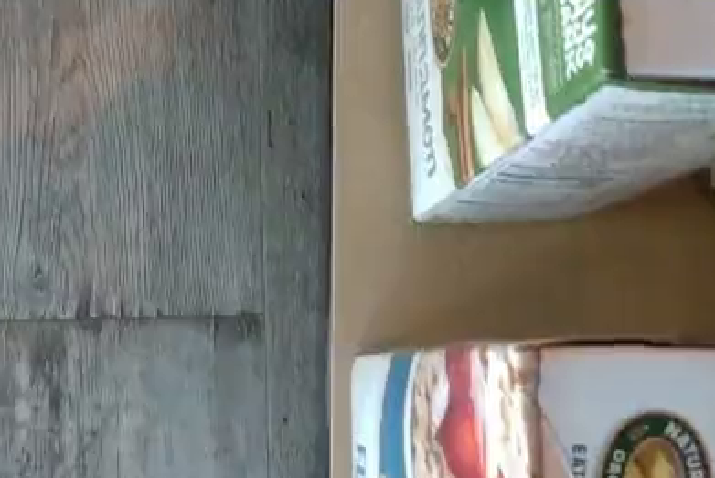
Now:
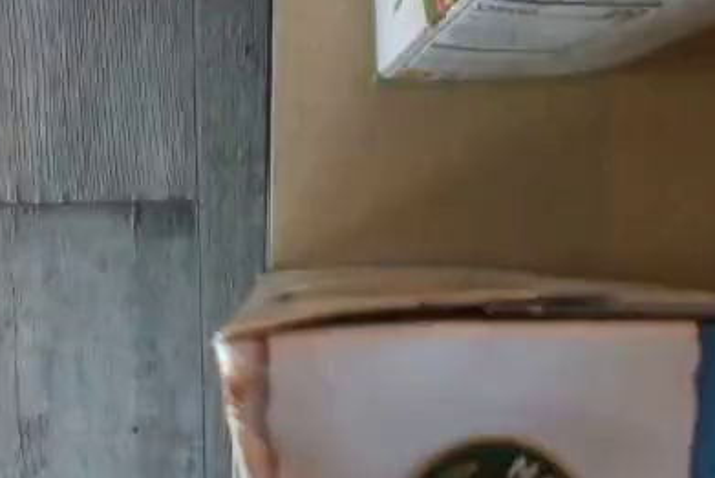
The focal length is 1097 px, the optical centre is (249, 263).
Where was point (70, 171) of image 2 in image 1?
[163, 291]
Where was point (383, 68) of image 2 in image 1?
[418, 214]
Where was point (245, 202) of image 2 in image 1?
[302, 316]
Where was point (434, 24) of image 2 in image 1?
[460, 188]
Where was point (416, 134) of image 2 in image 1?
[441, 263]
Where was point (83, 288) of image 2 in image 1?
[172, 384]
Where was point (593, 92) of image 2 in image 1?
[573, 232]
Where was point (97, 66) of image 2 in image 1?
[185, 209]
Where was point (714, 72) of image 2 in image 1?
[662, 218]
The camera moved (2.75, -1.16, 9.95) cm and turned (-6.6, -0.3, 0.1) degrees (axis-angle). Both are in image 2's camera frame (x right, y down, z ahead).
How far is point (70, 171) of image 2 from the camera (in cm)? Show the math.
In image 1: (163, 291)
Lens distortion: small
Without the rotation = (163, 291) rotated by (6.6, 0.3, -0.1) degrees = (168, 165)
Parallax in x = 168 − 70 = 98 px
Pixels from centre = 168 − 249 = -81 px
Depth = (focal length × move right − pixels from centre × move ahead) / parallax = (1097 × 2.75 − (-81) × 9.95) / 98 = (3016.75 − (-805.95)) / 98 = 3822.7 / 98 = 39.0 cm
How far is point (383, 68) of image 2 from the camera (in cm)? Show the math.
In image 1: (418, 214)
Lens distortion: small
Without the rotation = (418, 214) rotated by (6.6, 0.3, -0.1) degrees = (426, 86)
Parallax in x = 426 − 383 = 43 px
Pixels from centre = 426 − 249 = 177 px
Depth = (focal length × move right − pixels from centre × move ahead) / parallax = (1097 × 2.75 − 177 × 9.95) / 43 = (3016.75 − 1761.15) / 43 = 1255.6 / 43 = 29.2 cm
